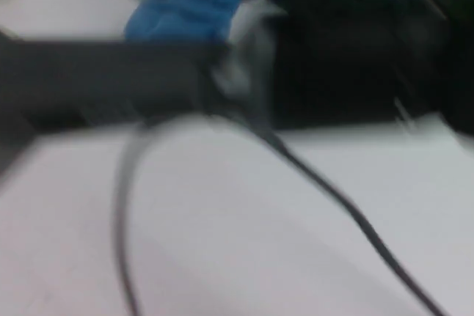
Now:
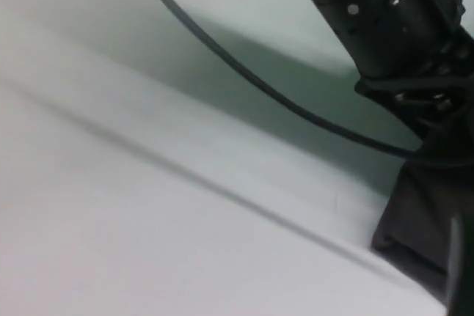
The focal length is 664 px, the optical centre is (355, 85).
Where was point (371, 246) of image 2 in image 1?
out of view
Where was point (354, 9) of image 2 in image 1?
moved
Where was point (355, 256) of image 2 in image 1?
out of view
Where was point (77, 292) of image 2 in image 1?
out of view
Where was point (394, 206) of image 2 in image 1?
out of view
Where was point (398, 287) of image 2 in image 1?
out of view
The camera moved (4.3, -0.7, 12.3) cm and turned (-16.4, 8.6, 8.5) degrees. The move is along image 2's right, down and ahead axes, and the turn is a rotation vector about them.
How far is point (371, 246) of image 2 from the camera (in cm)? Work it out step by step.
In image 1: out of view, so can't triangulate
Depth by eye ≈ 41.2 cm
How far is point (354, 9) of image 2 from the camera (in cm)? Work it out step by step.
In image 1: it moved, so can't triangulate
Depth by eye ≈ 33.0 cm
